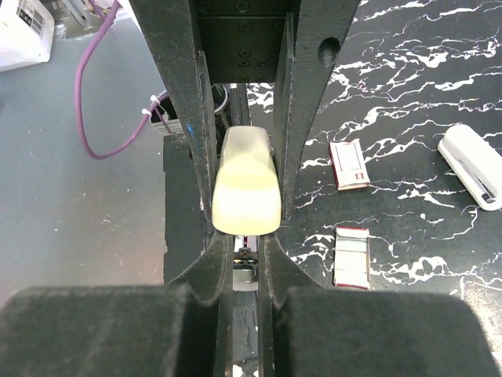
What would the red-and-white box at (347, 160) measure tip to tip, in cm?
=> Measured along its longest side, the red-and-white box at (347, 160) is about 6.6 centimetres.
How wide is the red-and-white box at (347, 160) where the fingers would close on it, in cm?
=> The red-and-white box at (347, 160) is approximately 4.0 centimetres in width.
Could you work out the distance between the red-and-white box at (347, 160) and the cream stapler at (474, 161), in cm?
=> Between the red-and-white box at (347, 160) and the cream stapler at (474, 161), the distance is 14.2 centimetres.
